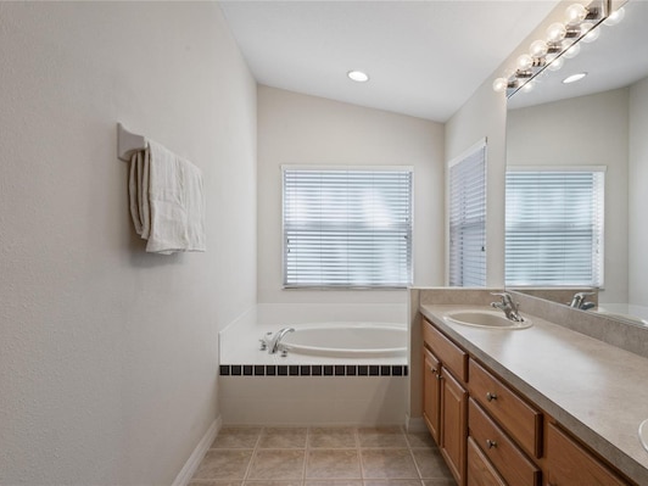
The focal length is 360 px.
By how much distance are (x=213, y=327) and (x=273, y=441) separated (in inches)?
31.8

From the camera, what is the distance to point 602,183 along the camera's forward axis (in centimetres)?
150

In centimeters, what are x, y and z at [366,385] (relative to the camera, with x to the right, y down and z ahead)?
(29, 96, 239)

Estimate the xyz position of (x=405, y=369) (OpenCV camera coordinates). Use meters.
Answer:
(0.55, 0.85, 2.37)

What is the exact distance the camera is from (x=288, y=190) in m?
3.55

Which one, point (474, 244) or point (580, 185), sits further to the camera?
point (474, 244)

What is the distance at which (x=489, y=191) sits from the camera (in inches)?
98.0

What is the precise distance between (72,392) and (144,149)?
818 millimetres

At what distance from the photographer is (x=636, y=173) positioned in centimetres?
131

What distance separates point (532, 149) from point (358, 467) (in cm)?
205

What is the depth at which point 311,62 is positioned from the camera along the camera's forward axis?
2834mm

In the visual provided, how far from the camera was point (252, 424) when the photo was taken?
2.43 metres

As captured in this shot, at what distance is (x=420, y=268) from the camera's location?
351 centimetres

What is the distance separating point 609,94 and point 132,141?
1.93m

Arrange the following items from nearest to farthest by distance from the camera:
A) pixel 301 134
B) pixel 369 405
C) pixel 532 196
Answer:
pixel 532 196
pixel 369 405
pixel 301 134

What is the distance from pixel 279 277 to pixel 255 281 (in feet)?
0.78

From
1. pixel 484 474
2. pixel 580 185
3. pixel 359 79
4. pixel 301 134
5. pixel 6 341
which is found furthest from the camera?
pixel 301 134

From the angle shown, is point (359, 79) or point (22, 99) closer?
point (22, 99)

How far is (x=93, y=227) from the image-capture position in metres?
1.17

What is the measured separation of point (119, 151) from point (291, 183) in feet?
7.51

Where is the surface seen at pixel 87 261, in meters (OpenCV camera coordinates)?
(-0.72, 0.06, 1.14)

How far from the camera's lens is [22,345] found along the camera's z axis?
3.01 feet

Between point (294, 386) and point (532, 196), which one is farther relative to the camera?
point (294, 386)
